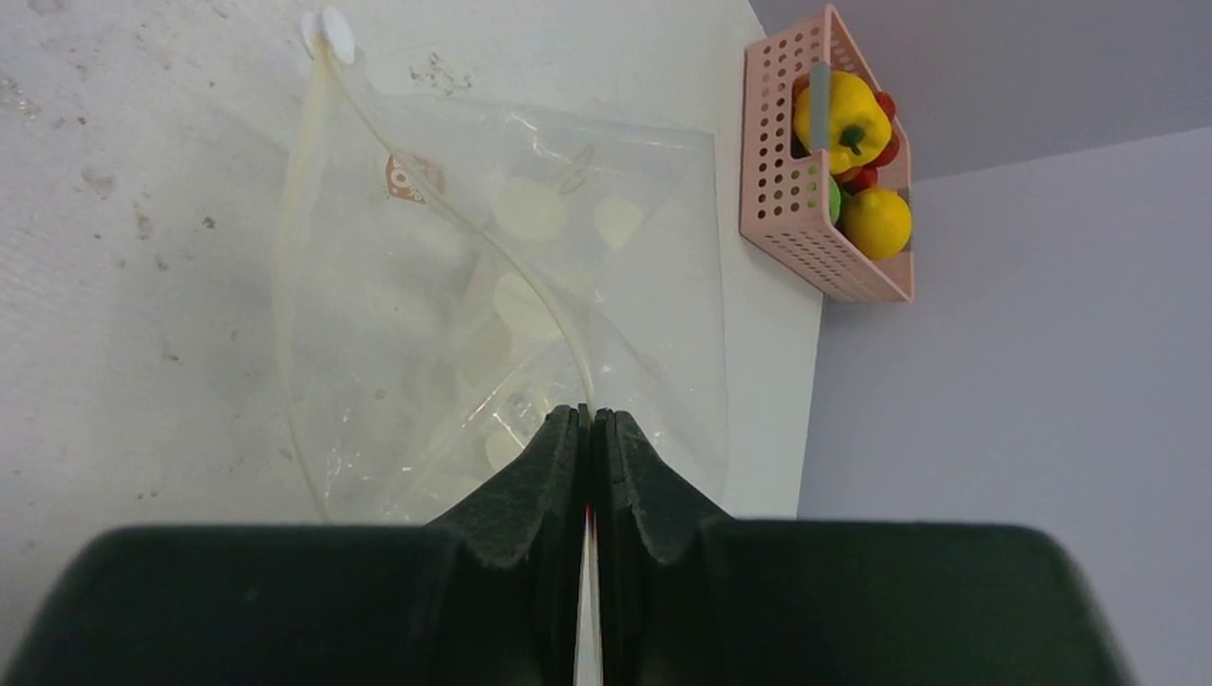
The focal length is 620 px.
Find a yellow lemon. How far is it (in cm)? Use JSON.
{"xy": [876, 217], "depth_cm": 61.3}
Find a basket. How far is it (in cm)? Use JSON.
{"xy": [789, 229], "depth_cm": 52.9}
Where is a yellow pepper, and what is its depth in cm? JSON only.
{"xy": [861, 127], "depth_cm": 52.1}
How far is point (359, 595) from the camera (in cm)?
3.2
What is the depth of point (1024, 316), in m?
0.66
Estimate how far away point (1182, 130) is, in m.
0.65
